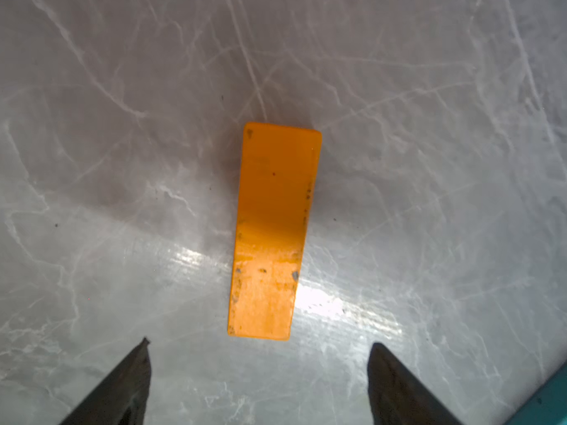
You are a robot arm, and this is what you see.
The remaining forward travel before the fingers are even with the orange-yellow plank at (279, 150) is 0.036m.
